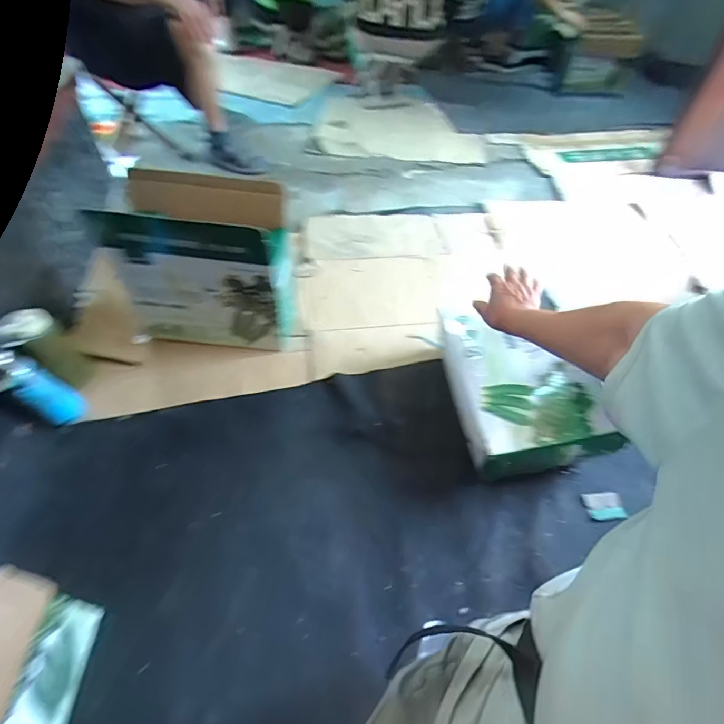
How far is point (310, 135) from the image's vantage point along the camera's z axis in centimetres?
149.0

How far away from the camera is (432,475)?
0.78 metres

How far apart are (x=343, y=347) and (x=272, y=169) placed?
86.3 centimetres

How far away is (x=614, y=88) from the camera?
74.24 inches

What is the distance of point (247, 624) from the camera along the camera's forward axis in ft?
2.10

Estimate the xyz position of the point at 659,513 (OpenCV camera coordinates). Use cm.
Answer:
(13.8, 7.0, 18.8)

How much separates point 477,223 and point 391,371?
683 mm

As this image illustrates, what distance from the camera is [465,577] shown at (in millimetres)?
690

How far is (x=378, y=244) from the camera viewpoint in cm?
126.8

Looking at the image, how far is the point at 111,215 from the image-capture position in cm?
71.0

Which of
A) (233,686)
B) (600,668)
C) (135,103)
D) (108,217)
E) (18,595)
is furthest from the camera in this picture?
(135,103)

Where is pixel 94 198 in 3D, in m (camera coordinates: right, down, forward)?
(-0.733, -0.448, 1.108)

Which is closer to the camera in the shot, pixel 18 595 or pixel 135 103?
pixel 18 595

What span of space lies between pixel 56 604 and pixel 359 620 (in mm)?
433

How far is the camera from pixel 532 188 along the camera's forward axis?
4.909 ft

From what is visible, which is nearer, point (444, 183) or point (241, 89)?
point (444, 183)

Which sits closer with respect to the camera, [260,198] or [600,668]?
[600,668]

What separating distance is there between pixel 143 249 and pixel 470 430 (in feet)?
2.35

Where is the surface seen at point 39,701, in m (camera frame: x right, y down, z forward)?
(-0.396, 0.417, 0.497)

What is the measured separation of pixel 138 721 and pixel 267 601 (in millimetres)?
211

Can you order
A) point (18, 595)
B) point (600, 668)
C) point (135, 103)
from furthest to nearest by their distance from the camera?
point (135, 103), point (18, 595), point (600, 668)

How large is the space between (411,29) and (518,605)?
172.3cm

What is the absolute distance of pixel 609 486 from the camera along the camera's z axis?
2.584ft
